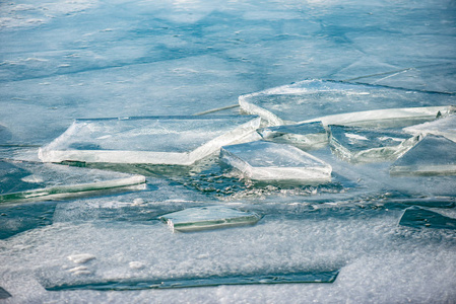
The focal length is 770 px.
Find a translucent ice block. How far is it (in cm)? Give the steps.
Location: (147, 140)
Opposite edges: (40, 150), (257, 126)
Apparent size = √((257 − 40)² + (150 − 126)²) = 218 px
Real size ≈ 101.8 cm
Distance = focal length × real size ÷ apparent size = 770 × 101.8 ÷ 218 = 359.6 cm
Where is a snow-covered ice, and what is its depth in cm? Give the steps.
Location: (275, 162)
Opposite edges: (220, 153), (330, 171)
Apparent size = √((330 − 220)² + (171 − 153)²) = 111 px
Real size ≈ 48.1 cm
Distance = focal length × real size ÷ apparent size = 770 × 48.1 ÷ 111 = 333.7 cm
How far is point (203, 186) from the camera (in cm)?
324.9
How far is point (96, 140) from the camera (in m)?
3.576
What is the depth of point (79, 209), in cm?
304.4
